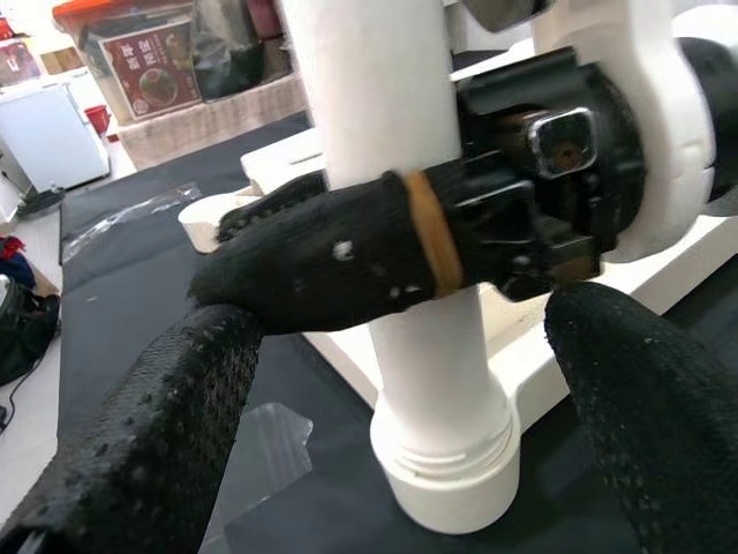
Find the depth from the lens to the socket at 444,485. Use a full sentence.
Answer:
The camera sees the socket at 444,485 at a depth of 16.2 cm.
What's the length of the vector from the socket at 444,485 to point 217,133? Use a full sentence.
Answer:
A string stretched from the socket at 444,485 to point 217,133 would measure 122.4 cm.
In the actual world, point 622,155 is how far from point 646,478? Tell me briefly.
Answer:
As the crow flies, point 622,155 to point 646,478 is 6.2 cm.
